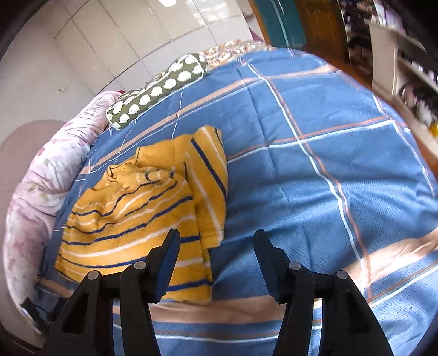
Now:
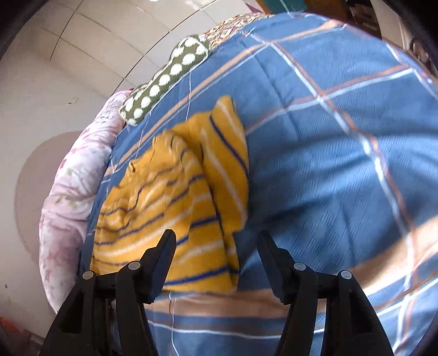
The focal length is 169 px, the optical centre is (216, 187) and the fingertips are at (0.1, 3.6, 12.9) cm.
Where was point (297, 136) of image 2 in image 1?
[274, 172]
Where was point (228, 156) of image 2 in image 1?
[210, 180]
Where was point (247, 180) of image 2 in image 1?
[225, 204]
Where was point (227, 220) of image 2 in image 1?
[205, 237]
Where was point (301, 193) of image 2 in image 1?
[271, 221]
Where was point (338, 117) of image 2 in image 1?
[312, 160]
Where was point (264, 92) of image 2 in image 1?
[250, 126]
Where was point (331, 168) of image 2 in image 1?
[299, 203]
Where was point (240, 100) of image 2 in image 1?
[226, 130]
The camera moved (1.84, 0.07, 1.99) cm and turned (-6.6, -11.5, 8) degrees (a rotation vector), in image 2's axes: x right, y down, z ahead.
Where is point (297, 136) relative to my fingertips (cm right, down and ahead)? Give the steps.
Same point in image 1: (274, 172)
Lens distortion: too large to triangulate
Estimated depth ≈ 14.2 cm
Right of the camera ≈ 7.7 cm
Down from the camera ≈ -4.9 cm
Offset = (right, down, depth) - fingertips = (7.7, -4.9, 14.2) - (0.1, 3.6, 12.9) = (7.6, -8.5, 1.3) cm
Between the fingers? no
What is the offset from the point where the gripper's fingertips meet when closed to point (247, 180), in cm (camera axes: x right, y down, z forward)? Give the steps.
Same point in image 1: (225, 204)
Lens distortion: small
With the camera's turn undone = (225, 204) rotated by (6.6, 11.5, -8) degrees = (261, 181)
Disparity in x = 261 - 247 = 14 px
Pixels from centre = 261 - 216 = 45 px
Depth = (focal length · move right - pixels from centre · move ahead) / disparity = (169 · 1.84 - 45 · 1.99) / 14 = (310.96 - 89.55) / 14 = 221.41 / 14 = 15.8 cm
Right of the camera = (x - centre x) · depth / focal length = (247 - 216) · 15.8 / 169 = 2.9 cm
Down from the camera = (y - centre y) · depth / focal length = (180 - 187) · 15.8 / 169 = -0.7 cm
Offset = (right, down, depth) - fingertips = (2.9, -0.7, 15.8) - (0.1, 3.6, 12.9) = (2.8, -4.3, 2.9) cm
Between the fingers? no
